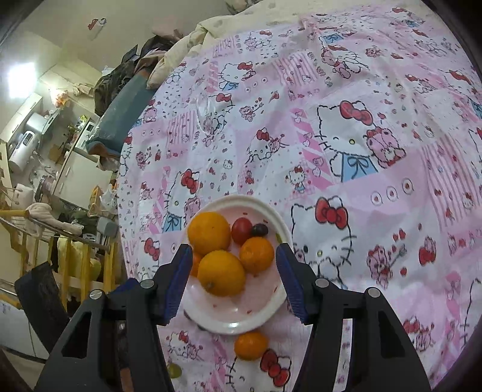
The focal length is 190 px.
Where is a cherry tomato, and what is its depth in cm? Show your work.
Position in the image: (241, 228)
Edges: (232, 238), (250, 222)
Size in pixels = √((250 - 232)² + (238 - 222)²) = 24 px
True size ≈ 3.3 cm
Depth = focal length × true size / size in pixels = 190 × 3.3 / 24 = 26.1 cm
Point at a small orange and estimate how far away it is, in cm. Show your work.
Position in the image: (256, 252)
Edges: (248, 238), (264, 270)
Size in pixels = √((264 - 248)² + (270 - 238)²) = 36 px
True size ≈ 4.4 cm
Depth = focal length × true size / size in pixels = 190 × 4.4 / 36 = 23.2 cm
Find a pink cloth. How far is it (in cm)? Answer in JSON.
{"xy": [347, 120], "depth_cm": 21.4}
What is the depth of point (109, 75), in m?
0.601
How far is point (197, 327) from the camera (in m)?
0.247
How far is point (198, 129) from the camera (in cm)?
42.3
